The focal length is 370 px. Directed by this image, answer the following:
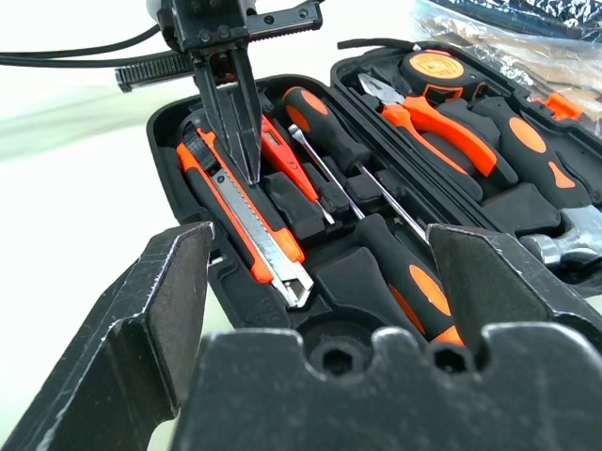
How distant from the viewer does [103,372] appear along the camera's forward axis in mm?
55

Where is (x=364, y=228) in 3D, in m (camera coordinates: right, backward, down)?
(0.038, -0.215, 0.004)

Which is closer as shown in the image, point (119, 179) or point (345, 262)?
point (345, 262)

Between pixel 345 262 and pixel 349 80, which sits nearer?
pixel 345 262

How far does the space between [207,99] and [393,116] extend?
0.450 feet

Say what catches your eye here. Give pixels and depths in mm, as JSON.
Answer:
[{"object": "knife", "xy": [254, 225], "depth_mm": 208}, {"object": "hammer", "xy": [564, 244], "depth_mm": 220}, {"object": "tape measure", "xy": [437, 68], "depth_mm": 317}]

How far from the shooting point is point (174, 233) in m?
0.083

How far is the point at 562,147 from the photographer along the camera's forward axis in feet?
0.896

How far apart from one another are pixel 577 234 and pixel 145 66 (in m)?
0.270

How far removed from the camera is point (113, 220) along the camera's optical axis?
0.233 metres

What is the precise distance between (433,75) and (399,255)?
183mm

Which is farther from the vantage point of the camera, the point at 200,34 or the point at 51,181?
the point at 51,181

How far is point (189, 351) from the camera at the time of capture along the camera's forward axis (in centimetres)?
7.6

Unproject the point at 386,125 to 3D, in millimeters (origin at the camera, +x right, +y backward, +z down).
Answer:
(63, -267, -68)

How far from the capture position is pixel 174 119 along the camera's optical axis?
0.857 feet

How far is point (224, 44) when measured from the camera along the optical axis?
0.191m

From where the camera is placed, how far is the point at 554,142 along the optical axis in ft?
0.906
